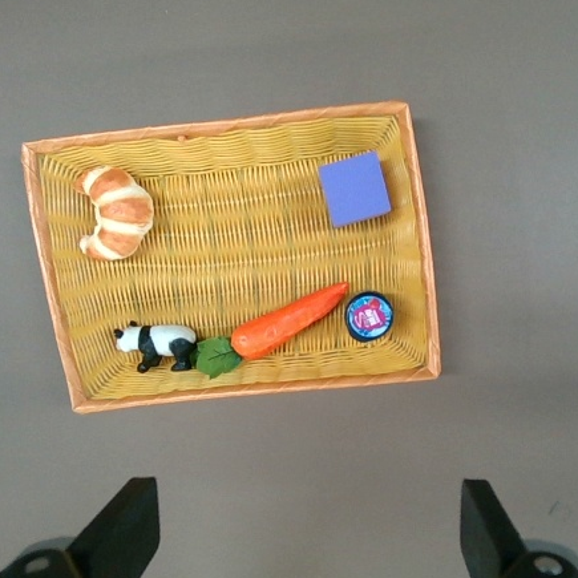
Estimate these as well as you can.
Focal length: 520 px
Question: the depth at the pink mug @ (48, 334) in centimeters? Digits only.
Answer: Not in view.

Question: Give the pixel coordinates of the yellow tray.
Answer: (229, 255)

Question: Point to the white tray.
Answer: Not in view.

